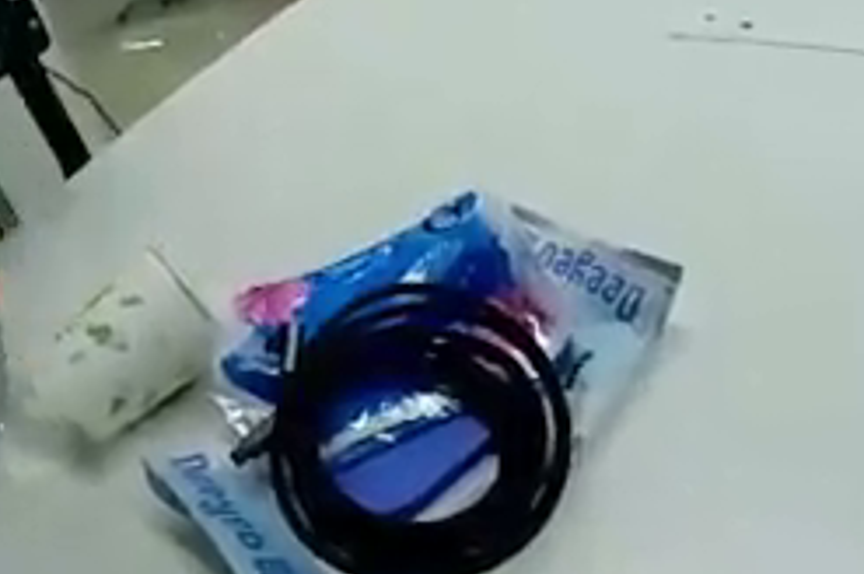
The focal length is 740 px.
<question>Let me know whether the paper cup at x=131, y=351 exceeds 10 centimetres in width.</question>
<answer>Nope.</answer>
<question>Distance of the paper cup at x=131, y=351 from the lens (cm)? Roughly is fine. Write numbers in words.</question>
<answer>Thirty-two centimetres.</answer>
